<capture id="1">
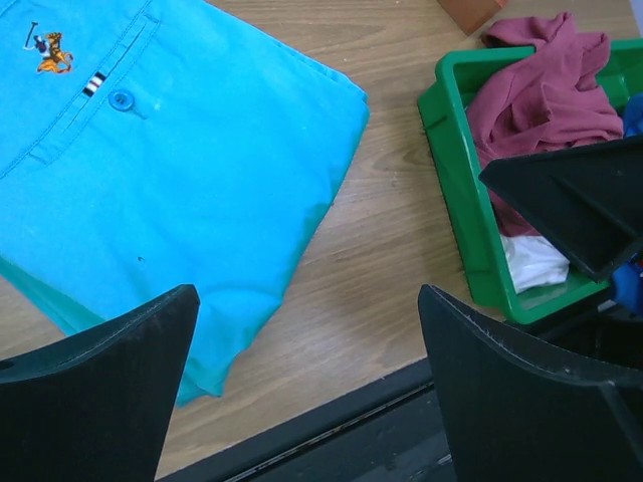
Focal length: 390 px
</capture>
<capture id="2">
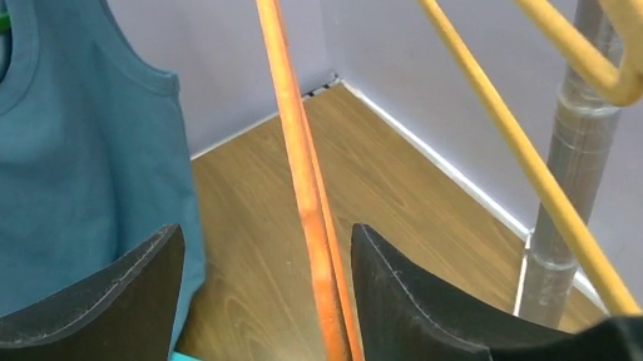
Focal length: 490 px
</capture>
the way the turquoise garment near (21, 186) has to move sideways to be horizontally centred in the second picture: right.
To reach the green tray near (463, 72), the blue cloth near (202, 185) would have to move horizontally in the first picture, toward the right.
